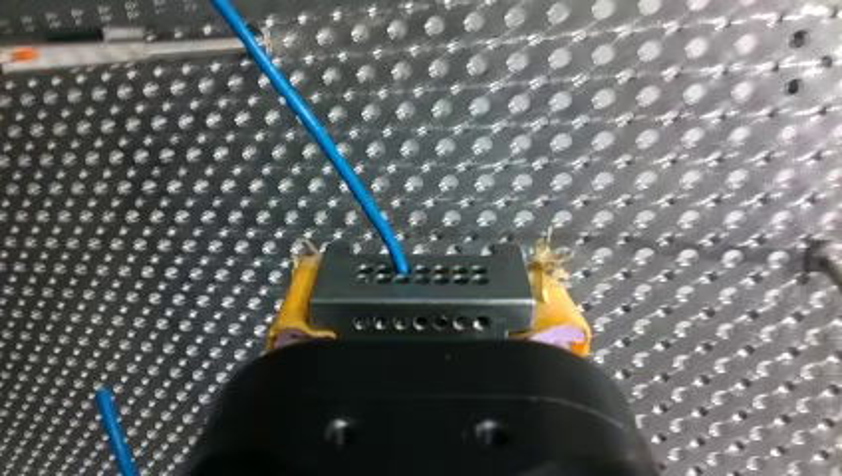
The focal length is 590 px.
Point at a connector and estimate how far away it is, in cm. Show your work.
Position in the image: (418, 284)
Endpoints: (312, 291), (531, 291)
Span in pixels = 531 − 312 = 219 px
Physical span ≈ 4.3 cm
Depth = focal length × physical span / span in pixels = 590 × 4.3 / 219 = 11.6 cm
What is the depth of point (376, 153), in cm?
33.3
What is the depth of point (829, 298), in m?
0.287
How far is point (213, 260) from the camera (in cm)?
39.4
